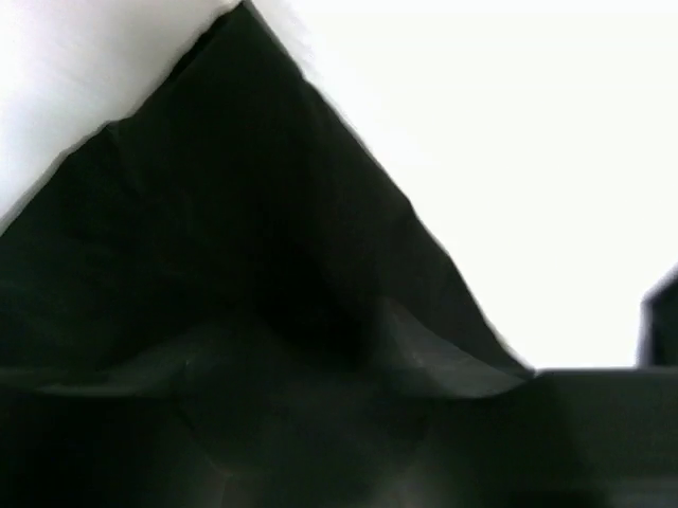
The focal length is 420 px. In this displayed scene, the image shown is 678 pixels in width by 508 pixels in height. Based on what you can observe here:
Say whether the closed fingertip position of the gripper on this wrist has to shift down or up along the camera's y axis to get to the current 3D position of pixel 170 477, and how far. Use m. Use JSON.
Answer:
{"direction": "down", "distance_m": 0.022}

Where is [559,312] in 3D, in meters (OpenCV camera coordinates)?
(0.121, 0.029, 0.219)

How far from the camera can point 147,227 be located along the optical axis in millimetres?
148

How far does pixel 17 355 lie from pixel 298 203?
12.9 cm

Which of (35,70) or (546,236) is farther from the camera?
(546,236)

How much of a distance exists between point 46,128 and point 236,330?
90 mm

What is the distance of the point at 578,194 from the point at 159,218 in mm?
164

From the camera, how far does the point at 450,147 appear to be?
0.491 ft

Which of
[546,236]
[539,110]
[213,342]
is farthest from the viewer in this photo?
[546,236]

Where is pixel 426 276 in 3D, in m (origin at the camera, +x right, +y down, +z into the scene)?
(0.041, 0.008, 0.179)

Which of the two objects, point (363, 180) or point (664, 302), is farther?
point (664, 302)

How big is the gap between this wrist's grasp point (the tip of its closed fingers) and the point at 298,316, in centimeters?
1.5

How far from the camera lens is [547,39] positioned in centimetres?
12.9

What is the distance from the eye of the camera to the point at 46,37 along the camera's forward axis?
0.115 meters

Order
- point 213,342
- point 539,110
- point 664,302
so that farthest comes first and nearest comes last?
point 664,302, point 539,110, point 213,342

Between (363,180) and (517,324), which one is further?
(517,324)

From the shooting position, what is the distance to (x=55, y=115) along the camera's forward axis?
0.422ft

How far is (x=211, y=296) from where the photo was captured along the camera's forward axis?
161 millimetres

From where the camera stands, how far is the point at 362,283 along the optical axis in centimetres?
16.2

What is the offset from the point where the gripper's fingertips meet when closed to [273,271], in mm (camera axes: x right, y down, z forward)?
(-16, -12, 6)

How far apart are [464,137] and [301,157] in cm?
5.9

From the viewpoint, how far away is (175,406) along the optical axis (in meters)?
0.073

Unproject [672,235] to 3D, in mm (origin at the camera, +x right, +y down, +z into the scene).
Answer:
(158, -10, 190)

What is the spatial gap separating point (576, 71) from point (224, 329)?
139mm

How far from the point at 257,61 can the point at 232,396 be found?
0.096 m

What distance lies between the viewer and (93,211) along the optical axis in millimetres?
143

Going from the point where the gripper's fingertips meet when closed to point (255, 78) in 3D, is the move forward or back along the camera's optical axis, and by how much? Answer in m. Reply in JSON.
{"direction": "back", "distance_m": 0.026}
